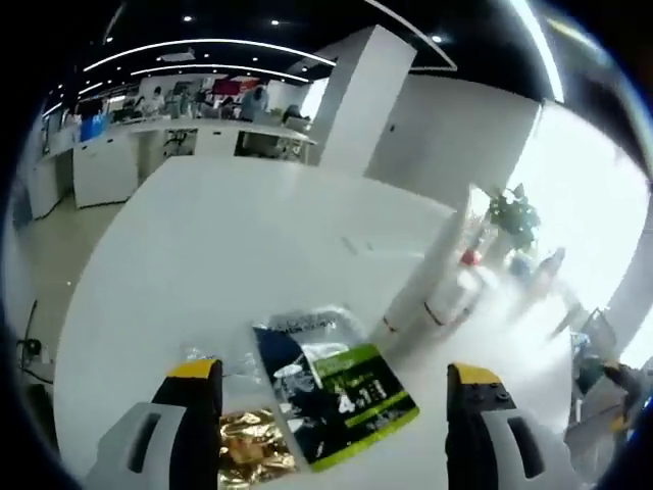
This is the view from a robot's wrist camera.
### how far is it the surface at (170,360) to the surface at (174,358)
0.4 centimeters.

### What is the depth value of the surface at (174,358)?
10.4 centimeters.

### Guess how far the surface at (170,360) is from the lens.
10.1 centimeters.

